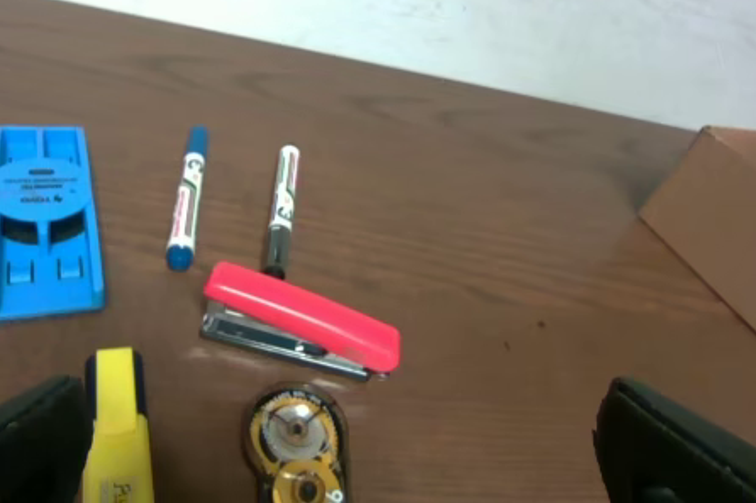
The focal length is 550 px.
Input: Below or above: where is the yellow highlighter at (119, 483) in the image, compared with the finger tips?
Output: The yellow highlighter at (119, 483) appears below the finger tips in the image.
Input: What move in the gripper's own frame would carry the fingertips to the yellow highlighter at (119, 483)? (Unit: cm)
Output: 8.3 cm left, 11.1 cm down and 7.0 cm forward to reach the yellow highlighter at (119, 483).
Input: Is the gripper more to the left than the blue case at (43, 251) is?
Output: no
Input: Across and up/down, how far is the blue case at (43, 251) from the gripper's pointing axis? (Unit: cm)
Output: To line the gripper up with the blue case at (43, 251) in its own frame, it should move 15.2 cm left and 7.0 cm down.
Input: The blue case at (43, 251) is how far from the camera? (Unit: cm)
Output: It's 28.2 cm away.
